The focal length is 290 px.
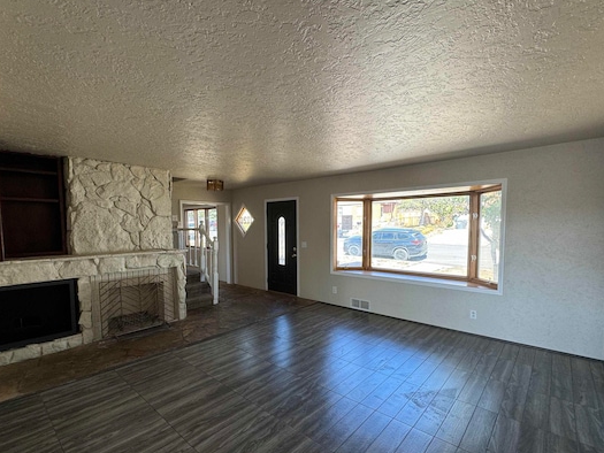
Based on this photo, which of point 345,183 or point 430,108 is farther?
point 345,183

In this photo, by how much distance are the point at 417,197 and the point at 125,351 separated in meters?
4.89

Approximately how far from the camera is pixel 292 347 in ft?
12.1

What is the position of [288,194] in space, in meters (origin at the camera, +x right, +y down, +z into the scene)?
(-0.31, -0.65, 6.33)

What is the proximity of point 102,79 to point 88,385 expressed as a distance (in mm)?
2773

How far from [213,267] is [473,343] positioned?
14.8 feet

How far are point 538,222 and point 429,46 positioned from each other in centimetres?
317

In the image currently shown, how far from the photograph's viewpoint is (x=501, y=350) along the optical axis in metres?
3.62

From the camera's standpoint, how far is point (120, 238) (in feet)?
14.4

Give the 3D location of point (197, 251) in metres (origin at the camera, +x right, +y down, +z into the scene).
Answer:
(-2.36, 0.57, 6.48)

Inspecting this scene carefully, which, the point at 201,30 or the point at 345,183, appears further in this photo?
the point at 345,183

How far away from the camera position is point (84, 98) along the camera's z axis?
2098 mm

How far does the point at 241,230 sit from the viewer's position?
7431mm

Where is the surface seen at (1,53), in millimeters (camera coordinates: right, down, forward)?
(-1553, -888, 1529)

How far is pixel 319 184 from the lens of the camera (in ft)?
19.2

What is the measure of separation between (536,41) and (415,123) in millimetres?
1234

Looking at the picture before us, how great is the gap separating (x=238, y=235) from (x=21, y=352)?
186 inches

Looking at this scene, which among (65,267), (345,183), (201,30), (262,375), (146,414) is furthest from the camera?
(345,183)

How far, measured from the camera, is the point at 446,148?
3.71 metres

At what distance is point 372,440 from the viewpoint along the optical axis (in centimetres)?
207

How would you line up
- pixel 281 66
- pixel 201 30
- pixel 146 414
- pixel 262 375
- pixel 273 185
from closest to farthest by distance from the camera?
pixel 201 30 → pixel 281 66 → pixel 146 414 → pixel 262 375 → pixel 273 185

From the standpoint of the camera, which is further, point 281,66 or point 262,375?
point 262,375

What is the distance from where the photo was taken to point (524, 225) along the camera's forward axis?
12.3 ft
